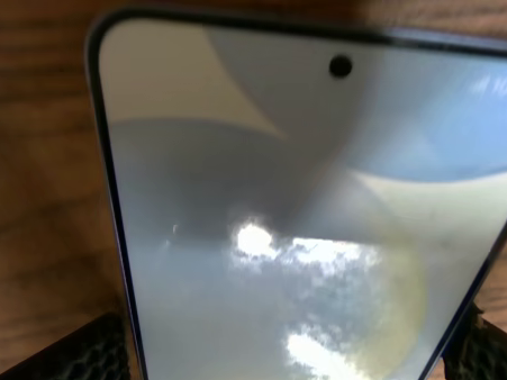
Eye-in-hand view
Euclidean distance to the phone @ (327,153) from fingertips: 5.3 cm.
